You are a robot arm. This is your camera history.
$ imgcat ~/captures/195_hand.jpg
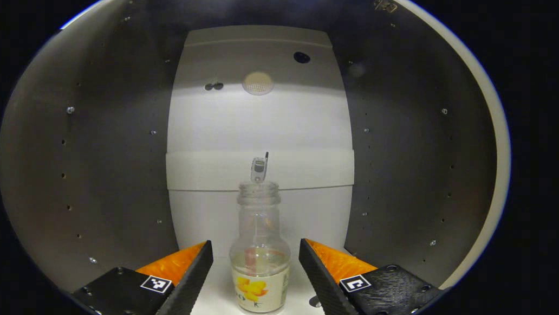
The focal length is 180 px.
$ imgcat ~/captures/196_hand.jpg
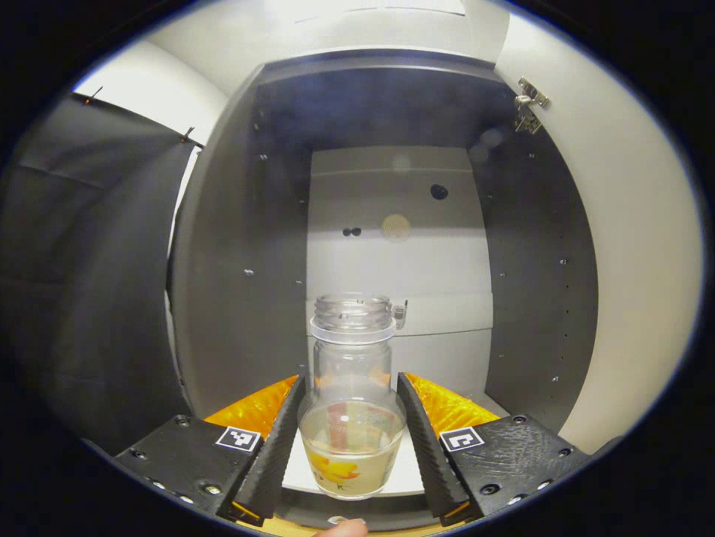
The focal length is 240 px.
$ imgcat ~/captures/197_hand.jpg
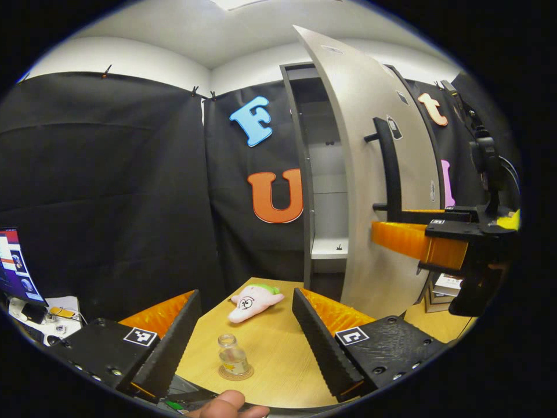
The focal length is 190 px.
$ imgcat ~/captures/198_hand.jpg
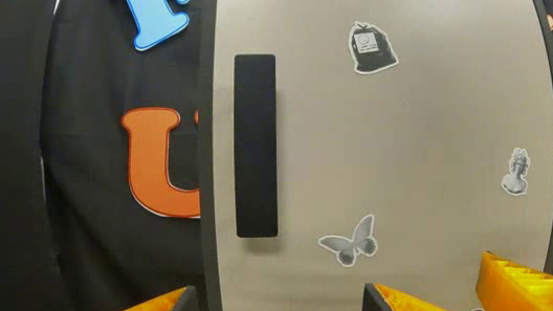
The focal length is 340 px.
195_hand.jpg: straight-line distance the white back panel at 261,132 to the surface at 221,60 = 19.2 cm
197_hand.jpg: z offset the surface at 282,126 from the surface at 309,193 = 48.0 cm
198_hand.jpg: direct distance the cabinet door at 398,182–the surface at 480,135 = 9.3 cm
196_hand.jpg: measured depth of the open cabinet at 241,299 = 21.0 cm
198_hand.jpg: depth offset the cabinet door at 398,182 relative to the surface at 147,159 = -49.5 cm
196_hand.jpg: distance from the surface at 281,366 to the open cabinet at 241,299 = 13.3 cm
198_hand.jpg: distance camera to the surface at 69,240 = 75.3 cm
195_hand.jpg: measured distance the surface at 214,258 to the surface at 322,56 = 52.1 cm
